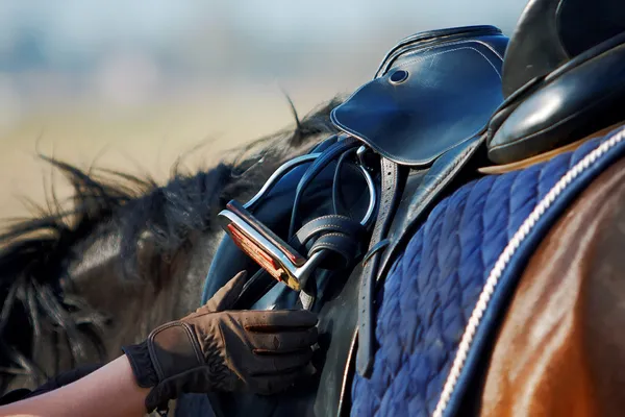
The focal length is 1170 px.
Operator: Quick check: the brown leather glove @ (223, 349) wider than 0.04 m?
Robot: yes
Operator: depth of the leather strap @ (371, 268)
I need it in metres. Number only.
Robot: 1.127
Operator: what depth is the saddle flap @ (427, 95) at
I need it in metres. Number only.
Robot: 1.277
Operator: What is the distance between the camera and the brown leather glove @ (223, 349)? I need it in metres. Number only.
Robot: 1.186
